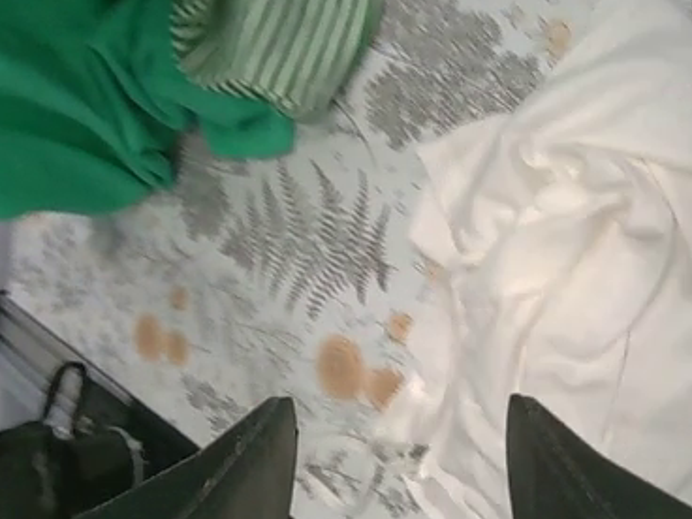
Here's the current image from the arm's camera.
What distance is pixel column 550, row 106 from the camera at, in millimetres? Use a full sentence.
Along the camera's viewing axis, pixel column 550, row 106 is 336 millimetres out.
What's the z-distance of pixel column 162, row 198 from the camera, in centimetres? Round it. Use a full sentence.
From the viewpoint of this photo, pixel column 162, row 198 is 59 centimetres away.
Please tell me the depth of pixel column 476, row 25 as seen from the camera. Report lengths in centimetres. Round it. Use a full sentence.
Measured from the camera, pixel column 476, row 25 is 38 centimetres away.
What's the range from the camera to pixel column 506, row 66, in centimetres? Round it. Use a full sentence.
The distance between the lens and pixel column 506, row 66 is 37 centimetres.
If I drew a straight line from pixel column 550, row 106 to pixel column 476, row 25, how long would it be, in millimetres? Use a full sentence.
The segment joining pixel column 550, row 106 and pixel column 476, row 25 has a length of 74 millimetres.
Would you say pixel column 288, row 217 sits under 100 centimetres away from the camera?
yes
